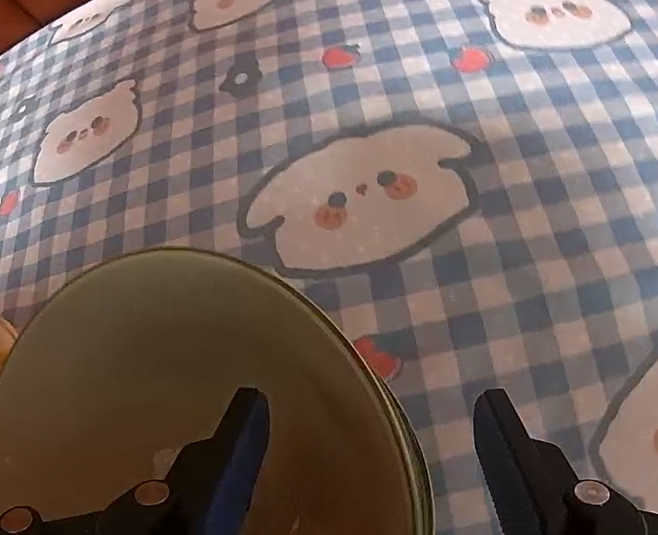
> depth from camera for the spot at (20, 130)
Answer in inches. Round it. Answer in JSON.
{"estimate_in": 13}
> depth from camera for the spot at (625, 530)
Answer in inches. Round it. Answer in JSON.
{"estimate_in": 2}
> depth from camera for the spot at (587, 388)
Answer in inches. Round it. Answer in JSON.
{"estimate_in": 7}
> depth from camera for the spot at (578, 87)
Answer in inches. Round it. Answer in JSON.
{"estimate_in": 9}
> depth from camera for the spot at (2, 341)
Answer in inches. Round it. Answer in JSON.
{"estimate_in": 8}
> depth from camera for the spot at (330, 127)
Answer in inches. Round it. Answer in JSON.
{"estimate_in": 10}
